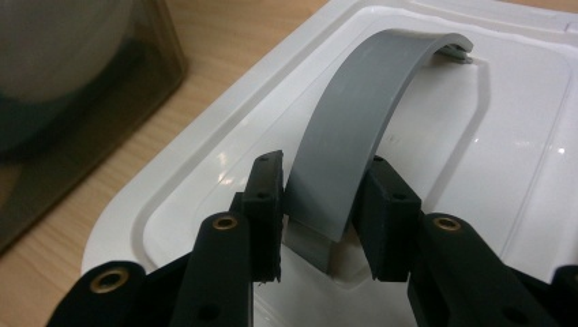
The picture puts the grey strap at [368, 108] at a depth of 0.09 m.
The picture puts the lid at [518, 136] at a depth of 0.15 m.
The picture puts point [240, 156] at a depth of 0.15 m.
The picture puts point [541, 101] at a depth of 0.16 m.
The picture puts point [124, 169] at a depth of 0.15 m.
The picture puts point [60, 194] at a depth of 0.15 m.
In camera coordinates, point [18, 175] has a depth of 0.13 m.
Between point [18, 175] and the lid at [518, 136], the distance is 0.23 m.
